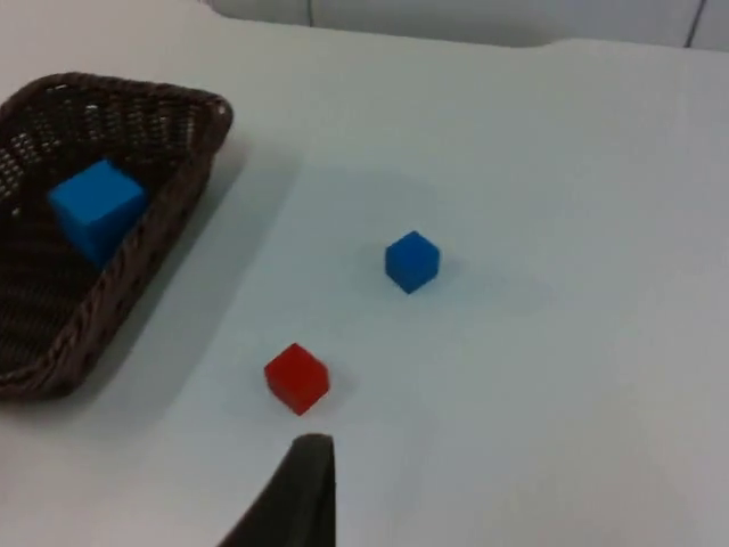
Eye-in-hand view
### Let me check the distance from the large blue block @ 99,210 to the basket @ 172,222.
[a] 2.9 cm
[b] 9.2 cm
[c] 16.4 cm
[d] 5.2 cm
d

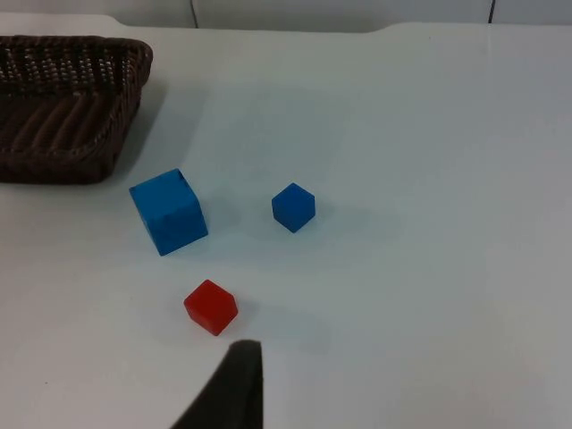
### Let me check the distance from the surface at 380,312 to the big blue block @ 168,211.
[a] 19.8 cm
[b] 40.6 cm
a

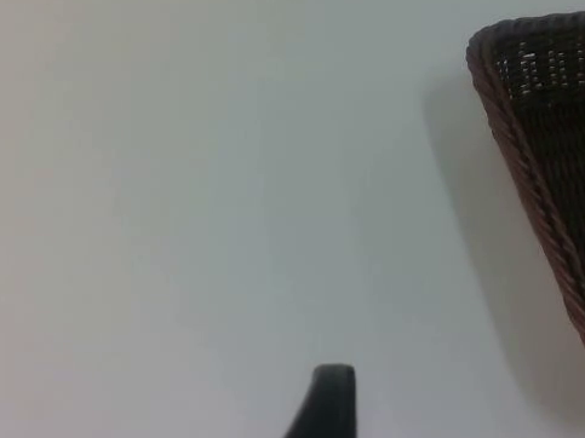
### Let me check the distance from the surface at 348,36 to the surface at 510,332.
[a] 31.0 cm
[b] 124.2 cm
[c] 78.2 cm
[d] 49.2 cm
a

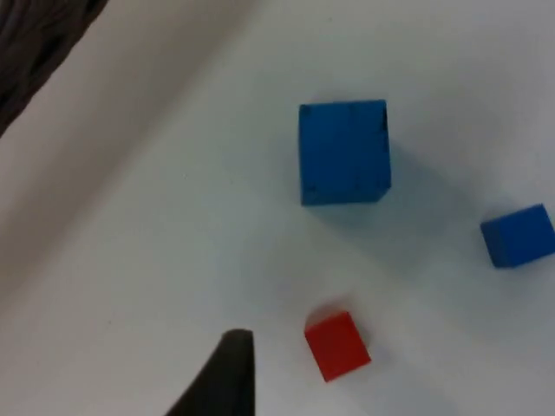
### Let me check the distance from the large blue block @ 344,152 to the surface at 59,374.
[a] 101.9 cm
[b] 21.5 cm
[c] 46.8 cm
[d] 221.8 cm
b

